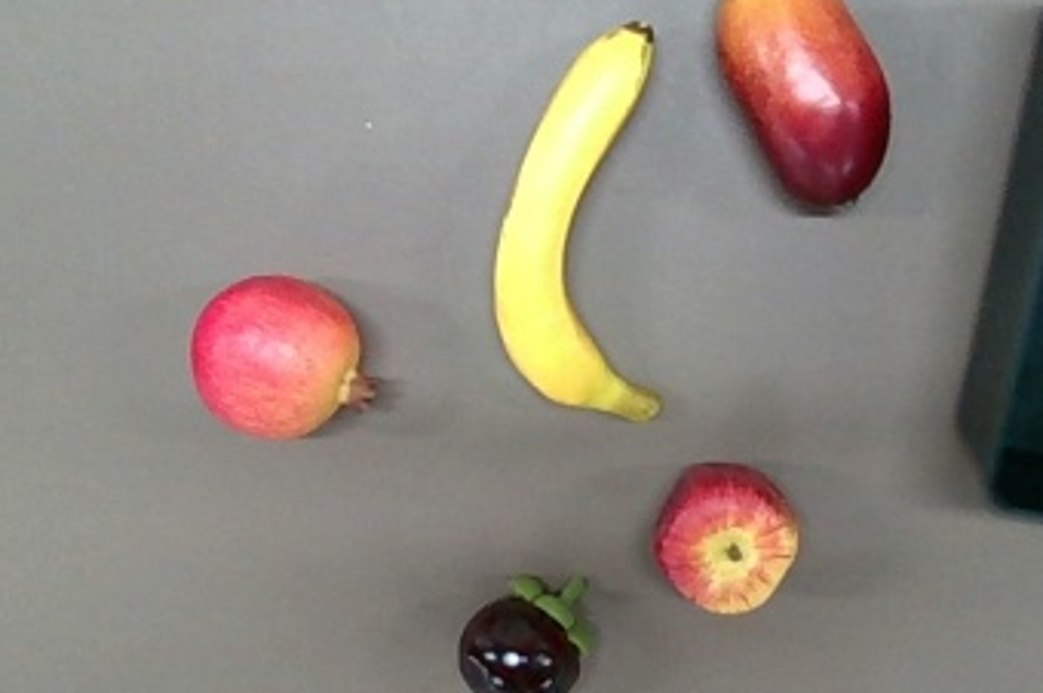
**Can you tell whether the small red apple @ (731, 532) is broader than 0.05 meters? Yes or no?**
yes

